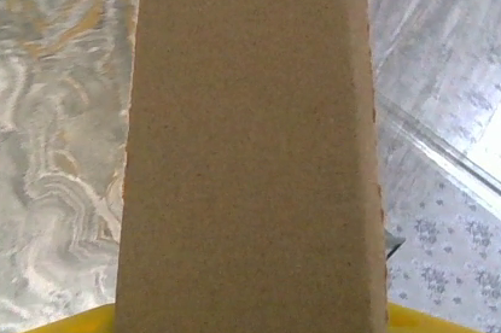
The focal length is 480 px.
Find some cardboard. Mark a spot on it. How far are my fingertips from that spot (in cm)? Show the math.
Where the fingertips would meet: pixel (231, 322), depth ≈ 9.3 cm
Cardboard: pixel (249, 325), depth ≈ 7.0 cm
Ahead = object depth − fingertip depth = 7.0 − 9.3 = -2.3 cm
Right of the fingertips ≈ 0.2 cm
Down from the fingertips ≈ -0.8 cm
Straight-line distance = √(ahead² + right² + down²) = √((-2.3)² + 0.2² + (-0.8)²) = 2.4 cm
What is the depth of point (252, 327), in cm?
6.9
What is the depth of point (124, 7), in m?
0.132
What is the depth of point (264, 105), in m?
0.077
